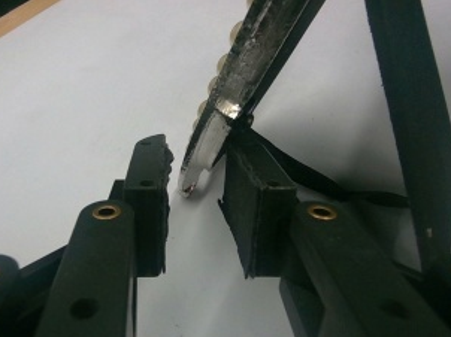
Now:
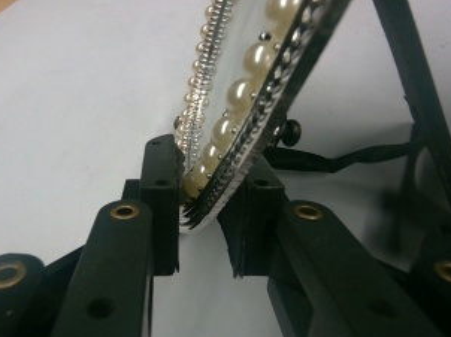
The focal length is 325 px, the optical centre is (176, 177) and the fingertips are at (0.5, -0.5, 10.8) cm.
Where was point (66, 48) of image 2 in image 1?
[101, 48]
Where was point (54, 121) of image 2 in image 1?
[89, 111]
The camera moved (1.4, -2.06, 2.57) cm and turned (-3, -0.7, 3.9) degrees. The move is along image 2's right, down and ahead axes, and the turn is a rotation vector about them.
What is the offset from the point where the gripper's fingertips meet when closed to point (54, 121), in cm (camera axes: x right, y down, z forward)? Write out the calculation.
Match in image 1: (89, 111)
Lens distortion: small
With the camera's turn undone = (89, 111) rotated by (3, 0.7, -3.9) degrees = (87, 99)
Parallax in x = 87 − 54 = 33 px
Pixels from centre = 87 − 176 = -89 px
Depth = (focal length × move right − pixels from centre × move ahead) ÷ parallax = (325 × 1.4 − (-89) × 2.57) ÷ 33 = (455 − (-228.73)) ÷ 33 = 683.73 ÷ 33 = 20.7 cm
Right of the camera = (x − centre x) × depth ÷ focal length = (54 − 176) × 20.7 ÷ 325 = -7.8 cm
Down from the camera = (y − centre y) × depth ÷ focal length = (121 − 177) × 20.7 ÷ 325 = -3.6 cm
Offset = (right, down, depth) − fingertips = (-7.8, -3.6, 20.7) − (0.5, -0.5, 10.8) = (-8.3, -3.1, 9.9) cm
Between the fingers? no
